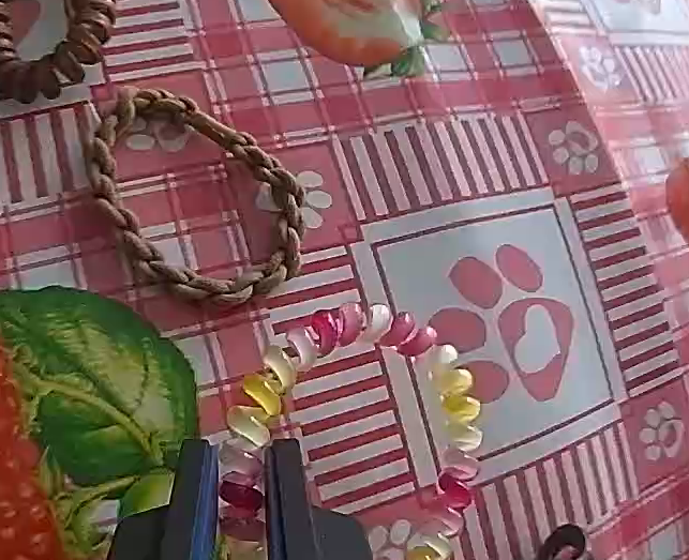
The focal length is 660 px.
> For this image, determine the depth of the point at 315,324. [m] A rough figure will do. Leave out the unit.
0.14
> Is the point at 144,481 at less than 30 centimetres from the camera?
yes
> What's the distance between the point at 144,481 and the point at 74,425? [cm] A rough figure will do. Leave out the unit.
2
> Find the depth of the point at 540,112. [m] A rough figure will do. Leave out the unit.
0.21
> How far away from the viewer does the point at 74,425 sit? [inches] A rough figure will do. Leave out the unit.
5
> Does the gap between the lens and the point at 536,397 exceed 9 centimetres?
yes
